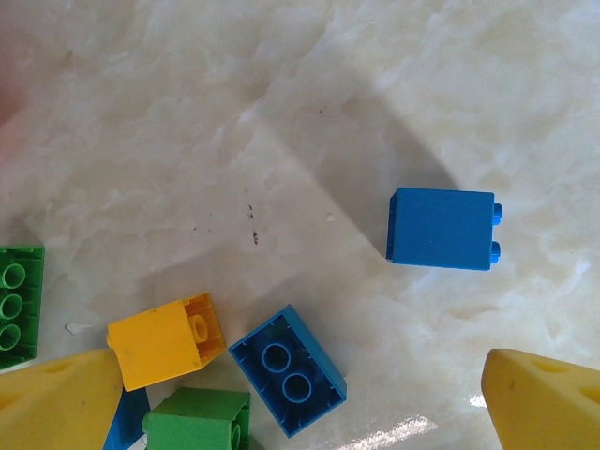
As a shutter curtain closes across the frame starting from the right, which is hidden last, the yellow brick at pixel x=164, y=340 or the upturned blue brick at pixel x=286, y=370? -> the yellow brick
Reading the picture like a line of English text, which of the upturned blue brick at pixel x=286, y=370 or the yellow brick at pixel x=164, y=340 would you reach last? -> the upturned blue brick
